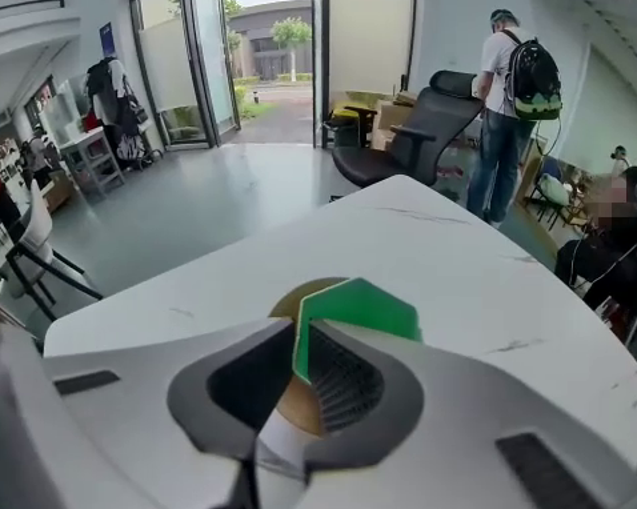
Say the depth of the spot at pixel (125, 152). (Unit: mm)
That's 1805 mm.

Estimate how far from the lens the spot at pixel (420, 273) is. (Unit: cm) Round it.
Somewhere near 25 cm.

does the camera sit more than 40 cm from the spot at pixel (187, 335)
no

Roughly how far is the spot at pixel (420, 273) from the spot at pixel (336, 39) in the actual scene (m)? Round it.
Best guess: 2.50 m.

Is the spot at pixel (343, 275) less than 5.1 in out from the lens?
no

